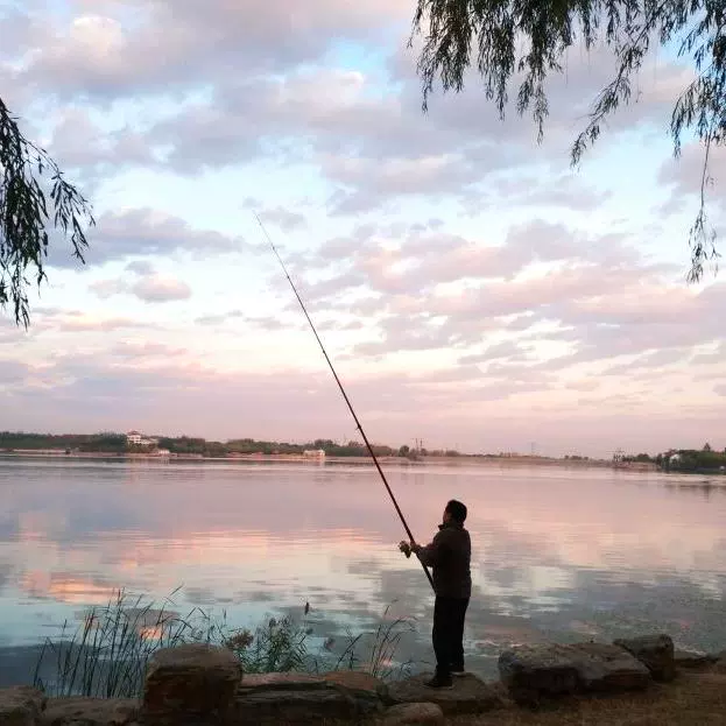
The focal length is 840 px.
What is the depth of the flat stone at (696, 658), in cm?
746.9
